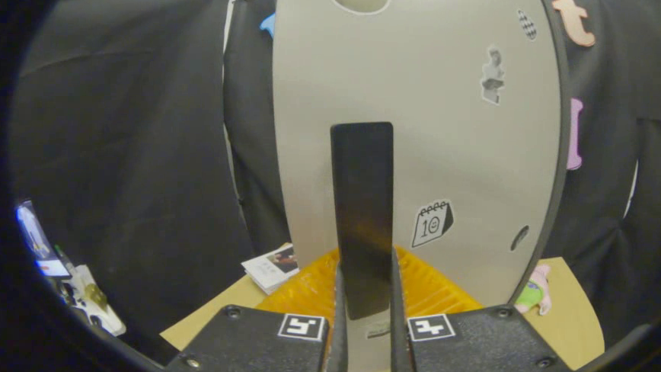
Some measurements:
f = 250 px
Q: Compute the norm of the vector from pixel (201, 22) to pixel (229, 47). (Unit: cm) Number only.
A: 19.1
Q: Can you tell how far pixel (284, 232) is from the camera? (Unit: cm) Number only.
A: 100.2
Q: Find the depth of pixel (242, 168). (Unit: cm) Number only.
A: 96.6
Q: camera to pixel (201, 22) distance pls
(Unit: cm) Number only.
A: 67.2
